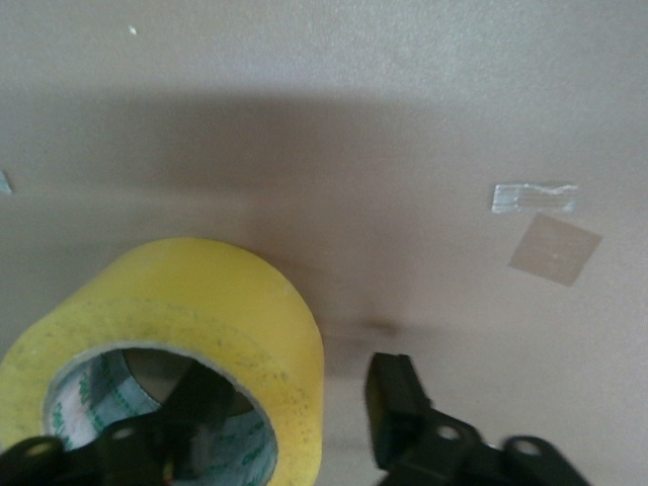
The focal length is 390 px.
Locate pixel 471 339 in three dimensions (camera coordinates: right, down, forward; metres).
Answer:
(0.063, 0.041, 0.170)

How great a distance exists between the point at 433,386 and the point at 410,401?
7.0 cm

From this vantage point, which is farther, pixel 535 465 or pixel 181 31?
pixel 181 31

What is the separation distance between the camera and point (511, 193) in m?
0.146

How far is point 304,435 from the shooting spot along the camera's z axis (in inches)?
5.00

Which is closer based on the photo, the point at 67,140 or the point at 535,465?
the point at 535,465

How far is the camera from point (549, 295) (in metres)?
0.162

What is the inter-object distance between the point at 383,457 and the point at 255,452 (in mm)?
59

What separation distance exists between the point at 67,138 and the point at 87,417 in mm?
104

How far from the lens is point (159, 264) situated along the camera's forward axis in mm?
129

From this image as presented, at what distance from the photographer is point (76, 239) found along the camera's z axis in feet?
0.503

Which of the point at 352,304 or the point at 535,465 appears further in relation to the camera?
the point at 352,304

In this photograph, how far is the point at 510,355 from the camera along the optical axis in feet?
0.568

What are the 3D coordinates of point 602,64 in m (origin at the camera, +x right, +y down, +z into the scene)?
(0.092, -0.060, 0.129)

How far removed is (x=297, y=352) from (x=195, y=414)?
0.038 m

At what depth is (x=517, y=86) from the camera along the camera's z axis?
13.2 cm

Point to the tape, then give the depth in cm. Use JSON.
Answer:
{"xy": [203, 294], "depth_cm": 12.0}

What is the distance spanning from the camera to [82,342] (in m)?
0.115
